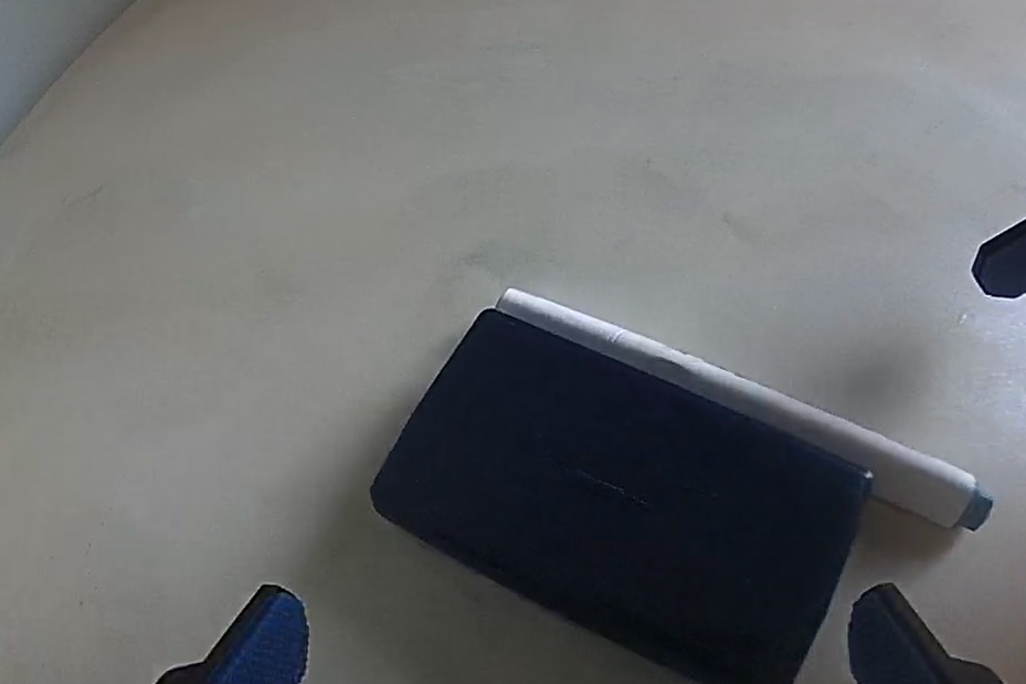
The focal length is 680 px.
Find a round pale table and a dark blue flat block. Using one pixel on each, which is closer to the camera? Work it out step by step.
Round pale table: pixel (575, 56), depth ≈ 20.0 cm
Dark blue flat block: pixel (620, 500), depth ≈ 12.2 cm
Depths: 12.2 < 20.0
Closer to the camera: dark blue flat block
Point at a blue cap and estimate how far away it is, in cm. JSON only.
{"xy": [977, 511], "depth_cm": 12.9}
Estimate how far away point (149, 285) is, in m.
0.19
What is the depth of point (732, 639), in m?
0.11
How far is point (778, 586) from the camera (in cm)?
11.3
